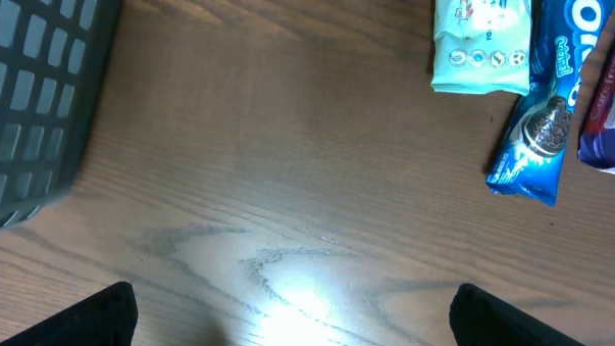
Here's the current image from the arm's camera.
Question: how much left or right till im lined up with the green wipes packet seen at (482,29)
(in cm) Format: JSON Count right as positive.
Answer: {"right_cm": 15.2}

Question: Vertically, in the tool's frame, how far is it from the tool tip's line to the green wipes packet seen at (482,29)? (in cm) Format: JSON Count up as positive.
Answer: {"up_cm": 6.8}

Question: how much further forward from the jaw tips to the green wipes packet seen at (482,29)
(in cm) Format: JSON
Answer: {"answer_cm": 21.6}

